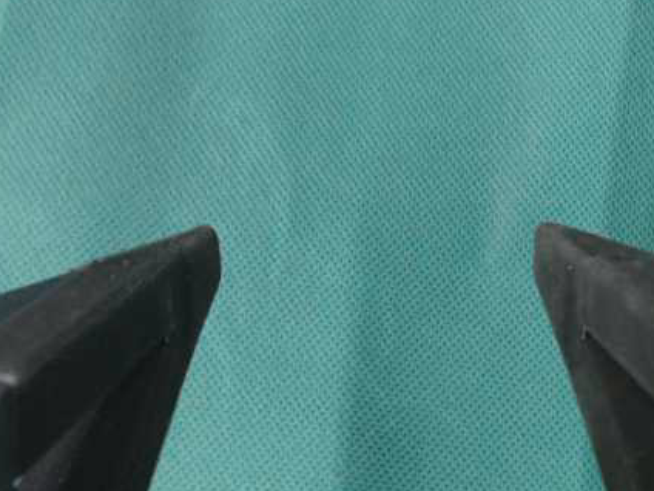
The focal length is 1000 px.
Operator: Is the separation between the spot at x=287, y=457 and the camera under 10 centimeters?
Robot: No
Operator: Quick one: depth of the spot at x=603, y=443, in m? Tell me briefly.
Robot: Measured from the camera, the spot at x=603, y=443 is 0.126 meters away.
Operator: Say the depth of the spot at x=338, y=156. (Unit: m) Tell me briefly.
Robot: The spot at x=338, y=156 lies at roughly 0.217 meters from the camera.
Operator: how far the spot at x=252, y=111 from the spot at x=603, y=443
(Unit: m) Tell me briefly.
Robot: As the crow flies, the spot at x=252, y=111 to the spot at x=603, y=443 is 0.118 meters.
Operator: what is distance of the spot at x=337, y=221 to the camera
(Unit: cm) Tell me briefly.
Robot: The spot at x=337, y=221 has a depth from the camera of 21.6 centimeters.
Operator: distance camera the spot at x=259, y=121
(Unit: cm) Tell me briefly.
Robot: The depth of the spot at x=259, y=121 is 21.7 centimeters.
